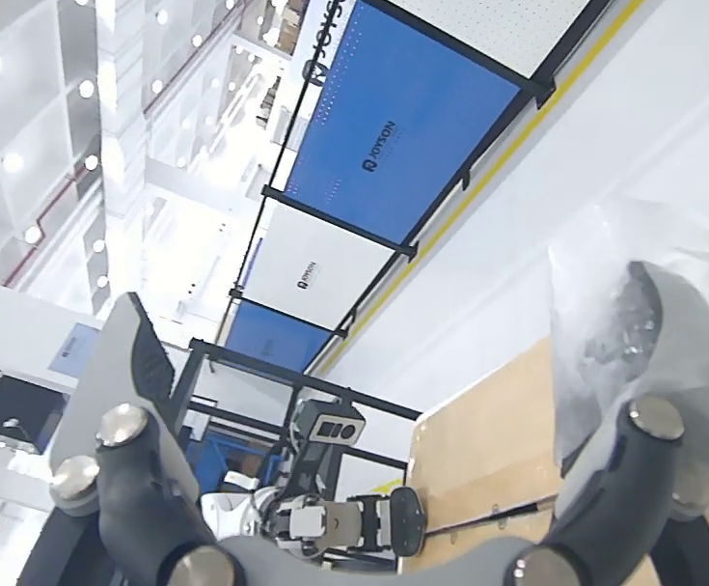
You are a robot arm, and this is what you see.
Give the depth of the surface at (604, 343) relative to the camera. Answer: The camera is 3.4 inches from the surface at (604, 343).
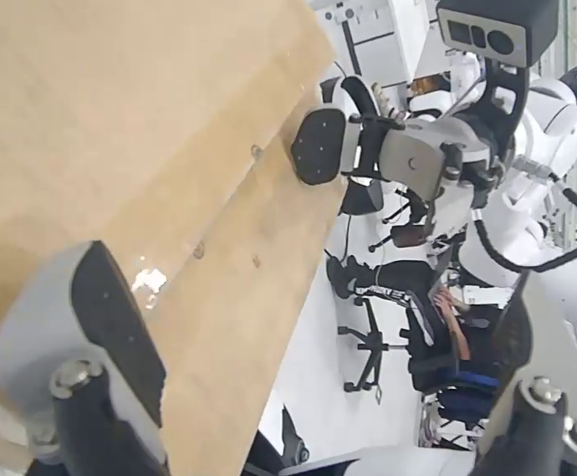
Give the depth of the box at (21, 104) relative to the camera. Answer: The camera is 5.2 inches from the box at (21, 104).
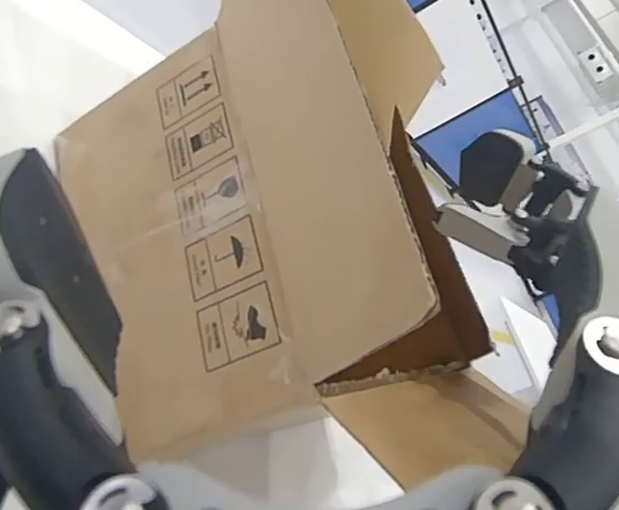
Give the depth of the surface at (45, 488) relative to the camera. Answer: The camera is 2.8 inches from the surface at (45, 488).
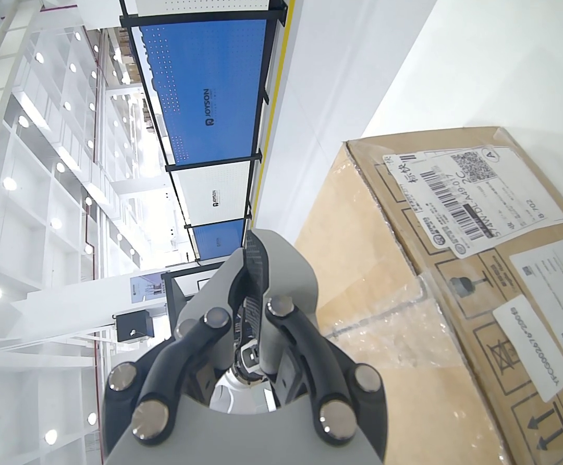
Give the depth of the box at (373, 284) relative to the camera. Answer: The camera is 7.2 inches from the box at (373, 284).
